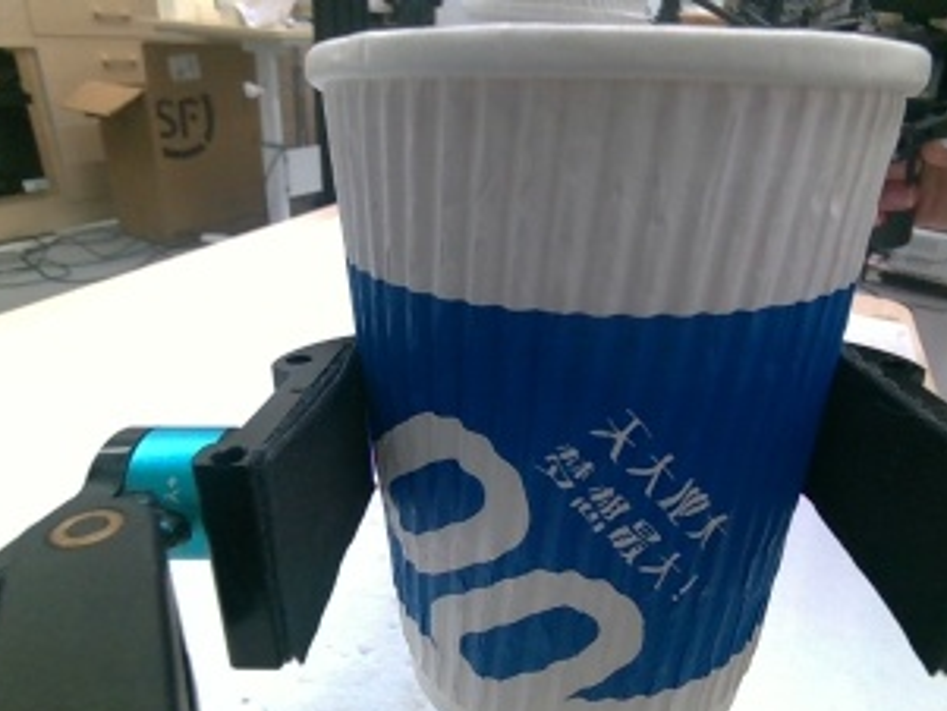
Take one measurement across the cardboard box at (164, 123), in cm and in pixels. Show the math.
Actual size ≈ 61.1 cm
Opposite edges: (155, 44), (179, 237)
Apparent size = √((179 - 155)² + (237 - 44)²) = 194 px
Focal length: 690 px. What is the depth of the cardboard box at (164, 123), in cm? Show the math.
Distance from the camera = focal length × actual size / apparent size = 690 × 61.1 / 194 = 217.3 cm
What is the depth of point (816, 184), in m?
0.06
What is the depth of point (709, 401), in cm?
7.1
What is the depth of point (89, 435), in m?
0.31
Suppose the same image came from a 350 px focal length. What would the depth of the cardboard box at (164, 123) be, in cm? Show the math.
Distance from the camera = focal length × actual size / apparent size = 350 × 61.1 / 194 = 110.2 cm
